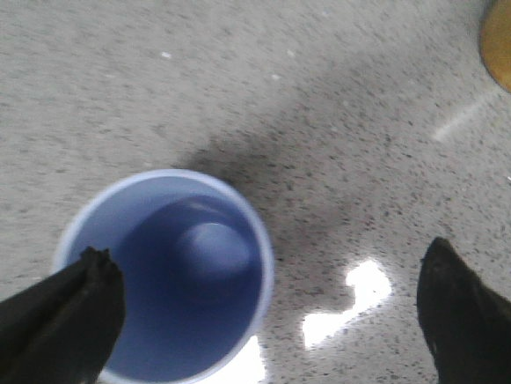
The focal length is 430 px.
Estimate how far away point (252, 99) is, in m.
0.275
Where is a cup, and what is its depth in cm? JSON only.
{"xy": [188, 244], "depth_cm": 26.2}
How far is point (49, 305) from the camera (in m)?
0.077
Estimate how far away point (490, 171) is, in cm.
26.7
